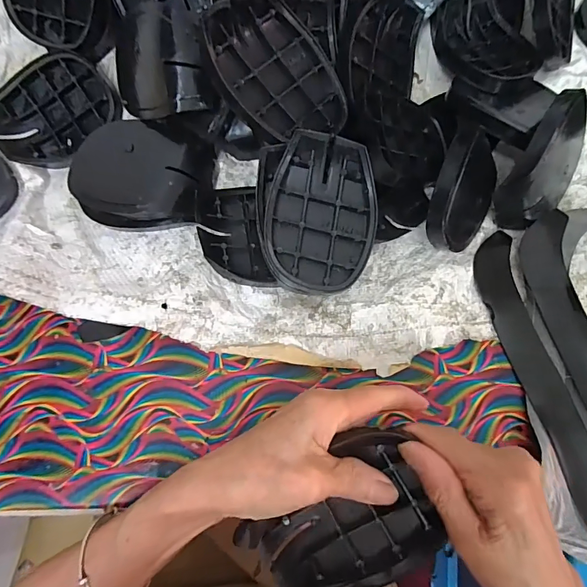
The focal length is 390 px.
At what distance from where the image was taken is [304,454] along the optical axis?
0.227 meters

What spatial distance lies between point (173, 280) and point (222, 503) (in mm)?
204

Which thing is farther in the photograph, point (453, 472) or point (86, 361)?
point (86, 361)

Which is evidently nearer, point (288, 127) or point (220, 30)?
point (220, 30)

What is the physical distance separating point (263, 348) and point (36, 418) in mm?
198

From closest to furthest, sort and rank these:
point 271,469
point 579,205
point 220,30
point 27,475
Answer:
point 271,469, point 220,30, point 27,475, point 579,205

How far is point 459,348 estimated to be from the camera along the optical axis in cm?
34.7

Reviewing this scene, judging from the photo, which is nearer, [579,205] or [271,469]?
[271,469]

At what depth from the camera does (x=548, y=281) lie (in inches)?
13.44

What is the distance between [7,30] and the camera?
42.3 cm

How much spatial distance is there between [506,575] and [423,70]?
452mm

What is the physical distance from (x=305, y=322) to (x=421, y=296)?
0.353 feet

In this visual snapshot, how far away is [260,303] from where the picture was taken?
36.3cm

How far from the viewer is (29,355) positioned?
0.360 metres

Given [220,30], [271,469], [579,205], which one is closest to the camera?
[271,469]

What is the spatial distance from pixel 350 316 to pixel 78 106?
344mm

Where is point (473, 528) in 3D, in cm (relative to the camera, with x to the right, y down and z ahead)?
(10.2, 13.3, 21.2)

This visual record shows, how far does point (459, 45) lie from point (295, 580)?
48.1cm

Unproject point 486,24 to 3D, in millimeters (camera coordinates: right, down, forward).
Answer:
(200, -276, 393)

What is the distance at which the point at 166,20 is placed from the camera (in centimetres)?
33.0

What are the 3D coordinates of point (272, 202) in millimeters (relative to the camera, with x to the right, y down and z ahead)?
(-16, -74, 323)

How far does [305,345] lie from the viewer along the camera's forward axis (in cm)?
34.3

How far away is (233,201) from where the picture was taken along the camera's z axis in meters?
0.376
